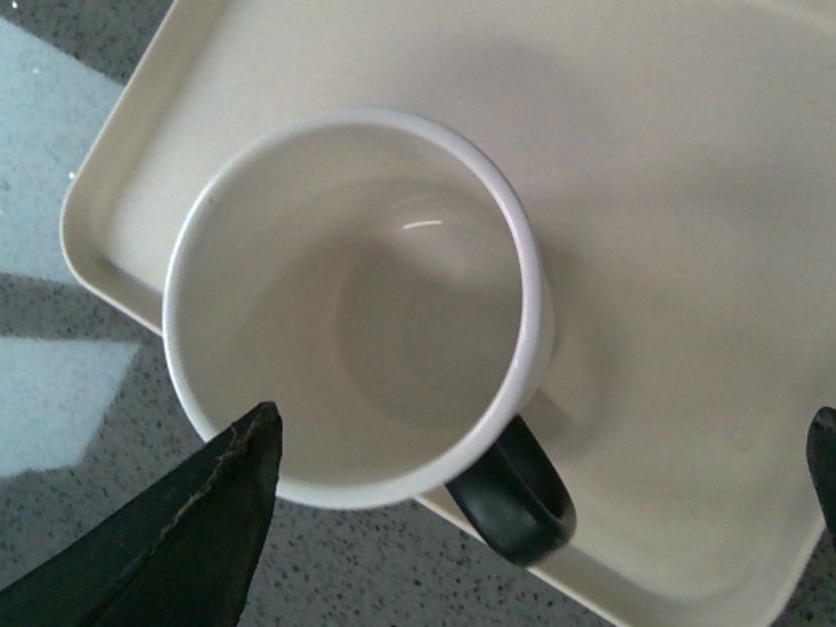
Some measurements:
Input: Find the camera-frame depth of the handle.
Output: 0.147 m
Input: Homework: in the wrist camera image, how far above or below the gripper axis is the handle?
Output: down by 0.047 m
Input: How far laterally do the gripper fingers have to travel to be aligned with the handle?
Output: left by 0.003 m
